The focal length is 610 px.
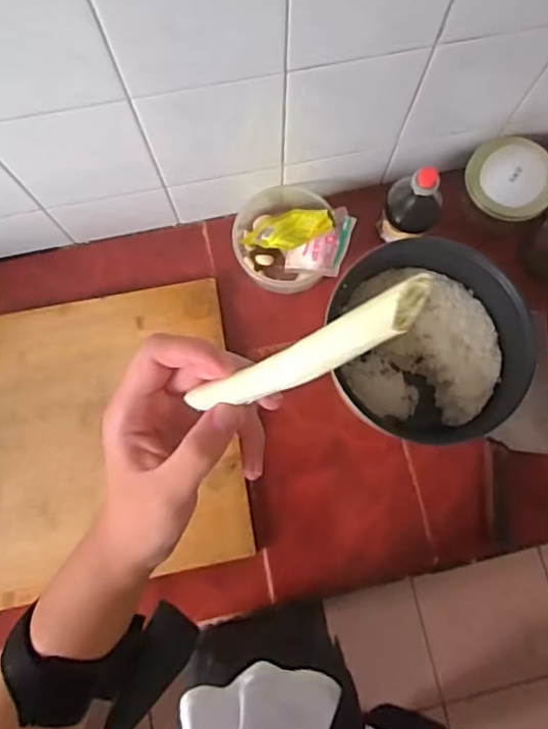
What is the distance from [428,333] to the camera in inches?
30.19

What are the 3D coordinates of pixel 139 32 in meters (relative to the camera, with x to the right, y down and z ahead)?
(-0.108, -0.264, 0.450)

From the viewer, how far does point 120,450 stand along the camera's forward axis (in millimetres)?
308

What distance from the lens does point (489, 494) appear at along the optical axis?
0.775 m

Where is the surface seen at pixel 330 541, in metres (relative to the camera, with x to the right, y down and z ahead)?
(0.069, 0.205, 0.789)

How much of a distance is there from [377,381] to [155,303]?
12.11 inches

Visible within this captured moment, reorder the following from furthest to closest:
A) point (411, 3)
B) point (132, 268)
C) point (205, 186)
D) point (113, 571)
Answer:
point (132, 268) → point (205, 186) → point (411, 3) → point (113, 571)

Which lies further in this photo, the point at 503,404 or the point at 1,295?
the point at 1,295

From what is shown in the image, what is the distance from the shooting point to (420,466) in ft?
2.591

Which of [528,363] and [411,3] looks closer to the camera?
[411,3]

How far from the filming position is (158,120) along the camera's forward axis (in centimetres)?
66.7

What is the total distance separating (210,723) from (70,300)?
54.0 centimetres

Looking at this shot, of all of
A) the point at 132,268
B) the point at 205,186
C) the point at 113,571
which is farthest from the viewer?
the point at 132,268

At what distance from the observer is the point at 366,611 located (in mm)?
1362

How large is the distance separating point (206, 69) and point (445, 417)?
50.2 cm

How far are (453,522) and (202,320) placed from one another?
15.73 inches

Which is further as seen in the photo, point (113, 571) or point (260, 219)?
point (260, 219)

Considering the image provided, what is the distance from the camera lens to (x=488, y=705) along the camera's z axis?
4.606ft

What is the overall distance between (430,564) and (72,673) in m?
0.519

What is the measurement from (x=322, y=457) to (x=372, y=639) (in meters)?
0.714

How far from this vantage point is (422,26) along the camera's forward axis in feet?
1.671

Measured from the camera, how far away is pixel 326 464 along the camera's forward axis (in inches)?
31.31

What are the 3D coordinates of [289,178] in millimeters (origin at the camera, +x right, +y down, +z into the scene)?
(21, -250, 783)
